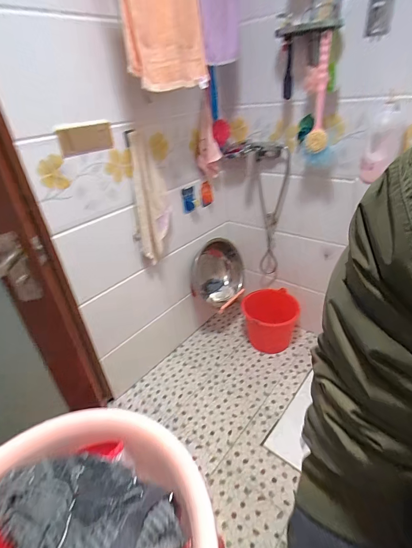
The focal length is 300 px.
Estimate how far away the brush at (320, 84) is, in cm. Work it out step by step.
Opposite edges: (321, 33), (316, 153)
Actual size parallel to the image plane ≈ 45.6 cm
Size in pixels = √((321 − 316)² + (153 − 33)²) = 120 px
Distance = focal length × actual size / size in pixels = 300 × 45.6 / 120 = 114.0 cm
